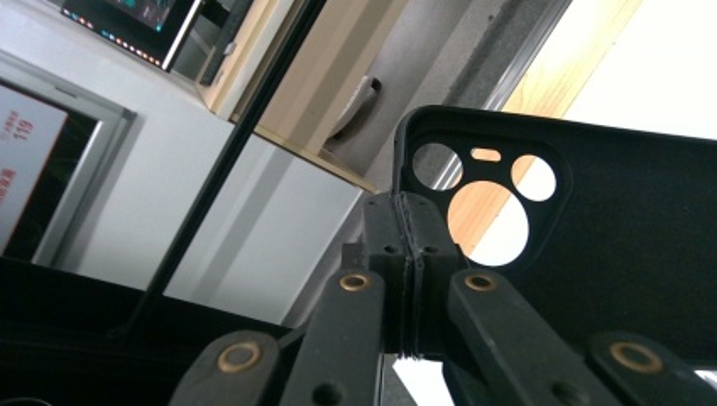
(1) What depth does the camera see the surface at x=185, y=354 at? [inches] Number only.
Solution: 43.8
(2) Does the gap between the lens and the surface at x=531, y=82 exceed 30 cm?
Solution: Yes
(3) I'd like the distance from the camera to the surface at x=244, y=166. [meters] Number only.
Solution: 1.279
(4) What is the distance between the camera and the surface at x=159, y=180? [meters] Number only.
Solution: 1.168
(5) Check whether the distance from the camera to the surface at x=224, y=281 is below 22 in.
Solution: No
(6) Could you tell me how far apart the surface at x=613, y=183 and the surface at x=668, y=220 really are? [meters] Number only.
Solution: 0.025
